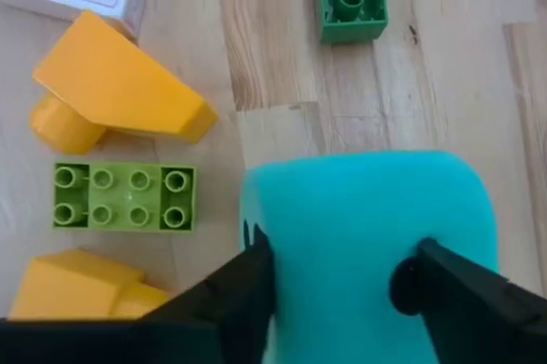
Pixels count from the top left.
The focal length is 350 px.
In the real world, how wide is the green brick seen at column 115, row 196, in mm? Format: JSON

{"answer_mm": 31}

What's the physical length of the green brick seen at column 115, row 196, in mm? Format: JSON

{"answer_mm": 62}

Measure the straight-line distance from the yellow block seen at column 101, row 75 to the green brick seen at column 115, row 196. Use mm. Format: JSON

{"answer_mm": 53}

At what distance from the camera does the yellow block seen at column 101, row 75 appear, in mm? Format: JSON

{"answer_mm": 146}

